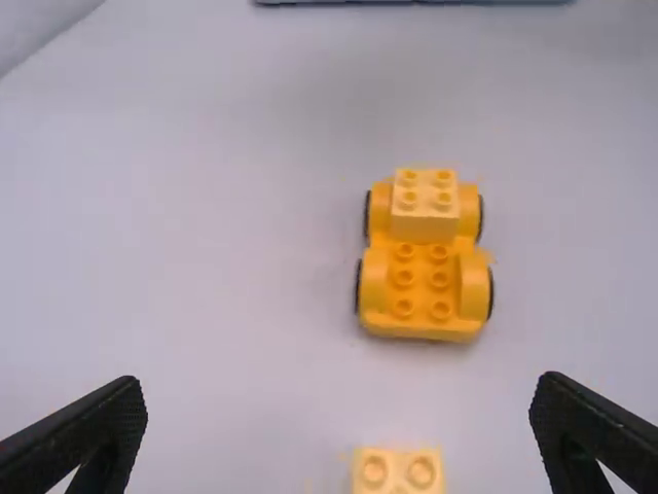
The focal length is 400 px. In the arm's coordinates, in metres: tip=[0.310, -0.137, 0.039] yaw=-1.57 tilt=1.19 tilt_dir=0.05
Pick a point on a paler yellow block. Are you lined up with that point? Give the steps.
Paler yellow block: pixel (425, 211)
Where the gripper would land, going straight down: (360, 465)
Offset right in the picture ~ 0.036 m
Offset up in the picture ~ 0.102 m
Picture right, in the arm's axes = (cos(yaw), sin(yaw)) = (cos(-1.57), sin(-1.57)) = (0.001, -1.000)
Picture up, in the arm's axes = (-sin(yaw), cos(yaw)) = (1.000, 0.001)
Move = offset right * picture right + offset up * picture up = 0.036 * (0.001, -1.000) + 0.102 * (1.000, 0.001) = (0.102, -0.036) m
Goal = tip + move = (0.310, -0.137) + (0.102, -0.036) = (0.412, -0.173) m
Length of the move = sqrt(0.102**2 + (-0.036)**2) = 0.108 m
Lined up (within 0.02 m)? 0.108 >= 0.02, so no
